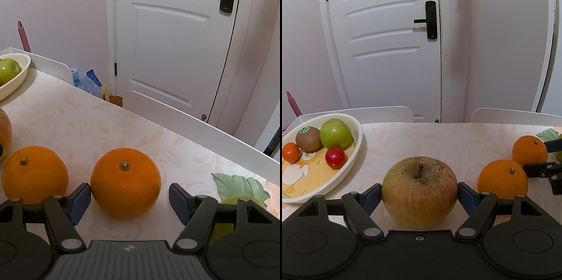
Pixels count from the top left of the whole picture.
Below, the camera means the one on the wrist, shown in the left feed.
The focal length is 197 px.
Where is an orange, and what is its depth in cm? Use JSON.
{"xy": [126, 183], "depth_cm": 13.6}
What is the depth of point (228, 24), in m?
0.744
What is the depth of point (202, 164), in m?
0.197
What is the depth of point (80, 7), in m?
0.943
